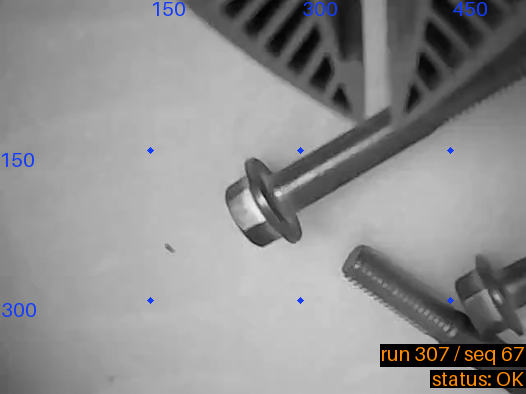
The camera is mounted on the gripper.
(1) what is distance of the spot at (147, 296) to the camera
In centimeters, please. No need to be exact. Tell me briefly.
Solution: About 18 cm.
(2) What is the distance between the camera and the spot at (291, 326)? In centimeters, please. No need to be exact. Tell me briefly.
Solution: That's 17 cm.
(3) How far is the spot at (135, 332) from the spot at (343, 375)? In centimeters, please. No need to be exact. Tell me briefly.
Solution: I get 10 cm.
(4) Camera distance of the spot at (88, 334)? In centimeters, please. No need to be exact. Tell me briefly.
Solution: Around 18 cm.
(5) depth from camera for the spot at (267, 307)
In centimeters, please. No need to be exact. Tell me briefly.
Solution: 18 cm.
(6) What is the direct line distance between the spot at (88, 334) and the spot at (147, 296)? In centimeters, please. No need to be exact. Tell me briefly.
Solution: Around 3 cm, point to point.
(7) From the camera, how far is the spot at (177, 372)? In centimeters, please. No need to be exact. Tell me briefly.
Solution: That's 17 cm.
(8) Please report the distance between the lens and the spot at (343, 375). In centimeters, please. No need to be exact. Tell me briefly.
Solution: Around 16 cm.
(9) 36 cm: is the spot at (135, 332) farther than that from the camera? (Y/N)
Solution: N.
